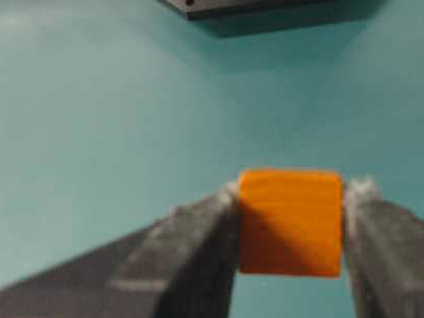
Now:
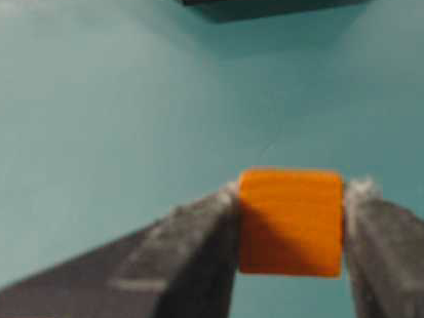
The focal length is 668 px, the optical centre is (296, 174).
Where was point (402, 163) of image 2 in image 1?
[405, 177]
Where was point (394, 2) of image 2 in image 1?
[397, 18]
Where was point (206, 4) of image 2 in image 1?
[211, 20]
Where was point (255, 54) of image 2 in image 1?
[259, 69]
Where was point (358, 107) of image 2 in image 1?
[361, 121]
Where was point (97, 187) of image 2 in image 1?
[101, 199]
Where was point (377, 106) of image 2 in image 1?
[380, 120]
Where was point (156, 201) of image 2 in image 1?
[160, 214]
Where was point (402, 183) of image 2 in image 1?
[405, 196]
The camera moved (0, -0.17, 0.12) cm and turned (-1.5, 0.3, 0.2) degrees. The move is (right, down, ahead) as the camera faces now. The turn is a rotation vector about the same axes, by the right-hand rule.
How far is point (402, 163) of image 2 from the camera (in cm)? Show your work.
Same point in image 1: (405, 177)
Lens distortion: small
With the camera's turn undone = (405, 177) rotated by (1.5, -0.3, -0.2) degrees = (401, 159)
Parallax in y = 159 − 163 = -4 px, too small to triangulate
Estimated depth ≈ 30.4 cm
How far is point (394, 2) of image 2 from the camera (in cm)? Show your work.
Same point in image 1: (397, 18)
Lens distortion: small
With the camera's turn undone = (397, 18) rotated by (1.5, -0.3, -0.2) degrees = (393, -1)
Parallax in y = -1 − 2 = -3 px, too small to triangulate
Estimated depth ≈ 34.2 cm
